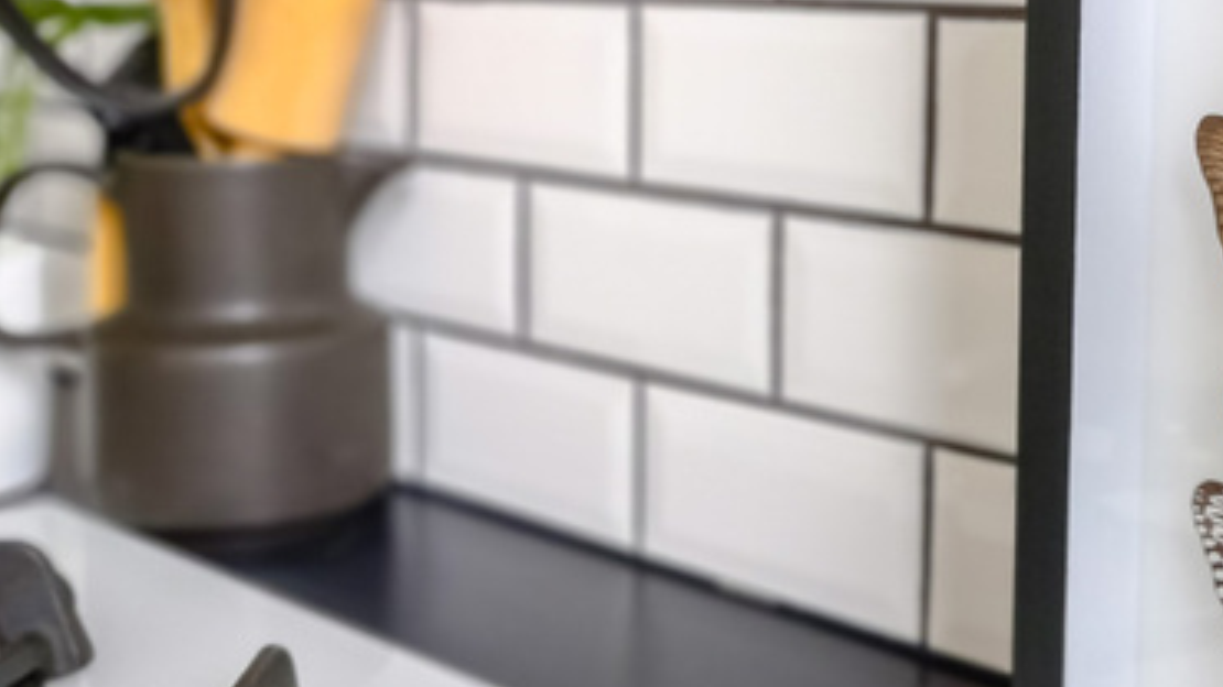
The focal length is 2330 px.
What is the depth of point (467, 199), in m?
1.050
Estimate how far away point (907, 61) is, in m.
0.850
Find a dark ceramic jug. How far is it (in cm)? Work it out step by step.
Location: (223, 348)
Edges: (173, 156), (272, 536)
Span in pixels = √((272 - 173)² + (536 - 156)²) = 393 px
Real span ≈ 16.3 cm
Distance = focal length × real span / span in pixels = 2330 × 16.3 / 393 = 96.6 cm
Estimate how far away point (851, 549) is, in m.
0.894
